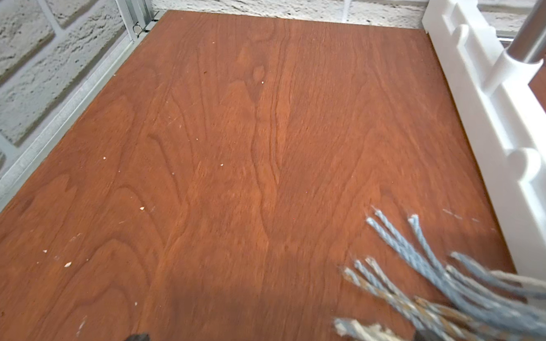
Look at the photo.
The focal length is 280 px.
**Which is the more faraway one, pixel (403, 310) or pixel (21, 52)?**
Pixel (21, 52).

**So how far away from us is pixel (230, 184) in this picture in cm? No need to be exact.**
~21 centimeters.

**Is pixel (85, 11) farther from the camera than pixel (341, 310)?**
Yes.

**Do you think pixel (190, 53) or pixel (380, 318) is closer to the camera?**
Pixel (380, 318).

